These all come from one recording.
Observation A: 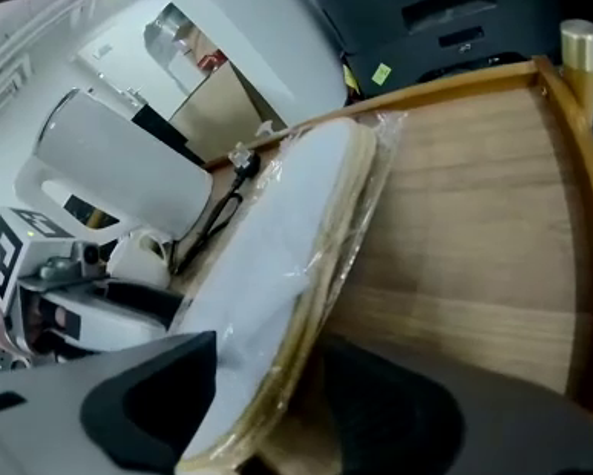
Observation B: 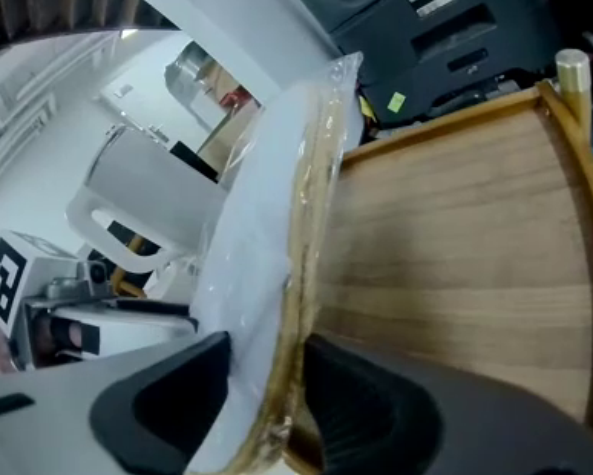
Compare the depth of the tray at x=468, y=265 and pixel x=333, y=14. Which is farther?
pixel x=333, y=14

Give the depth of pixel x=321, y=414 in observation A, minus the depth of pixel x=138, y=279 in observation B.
-363 mm

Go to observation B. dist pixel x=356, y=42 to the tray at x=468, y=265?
626 mm

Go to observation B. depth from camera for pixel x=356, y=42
482 mm

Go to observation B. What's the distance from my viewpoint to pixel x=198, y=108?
1241 mm

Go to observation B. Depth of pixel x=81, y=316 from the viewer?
111 mm

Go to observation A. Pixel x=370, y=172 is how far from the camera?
158 mm

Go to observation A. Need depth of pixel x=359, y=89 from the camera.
645 mm

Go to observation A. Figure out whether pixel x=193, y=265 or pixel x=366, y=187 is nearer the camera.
pixel x=366, y=187

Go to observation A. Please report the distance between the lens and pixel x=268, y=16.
486 mm

